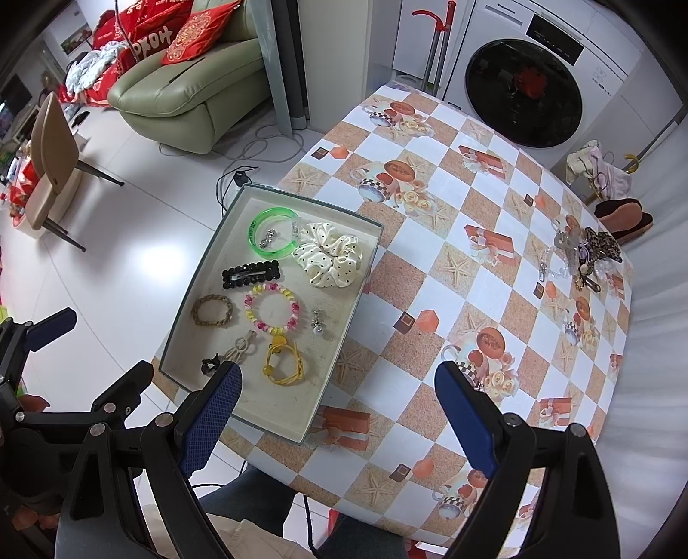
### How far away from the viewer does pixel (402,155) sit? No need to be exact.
40 cm.

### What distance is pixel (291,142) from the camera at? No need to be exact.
108 cm.

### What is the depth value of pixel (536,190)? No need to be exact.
38 cm.

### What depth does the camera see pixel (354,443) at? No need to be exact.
30 cm.

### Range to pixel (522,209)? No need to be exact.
38 cm.

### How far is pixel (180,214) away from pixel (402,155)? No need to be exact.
102 cm.

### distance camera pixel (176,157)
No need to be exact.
109 cm.

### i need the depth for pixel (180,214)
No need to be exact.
101 cm.

